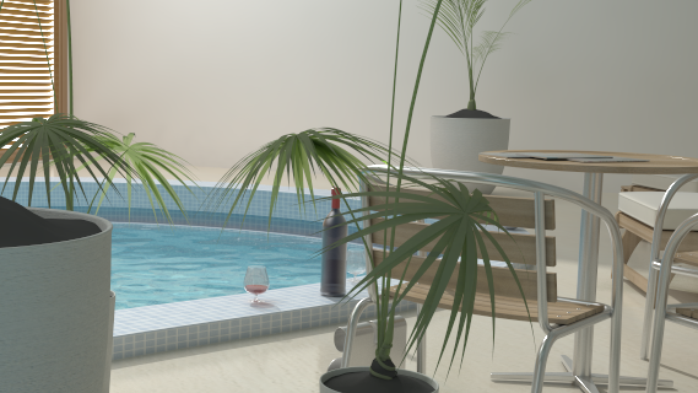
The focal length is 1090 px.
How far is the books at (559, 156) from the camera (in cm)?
332.7
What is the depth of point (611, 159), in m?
3.28
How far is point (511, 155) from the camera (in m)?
3.38
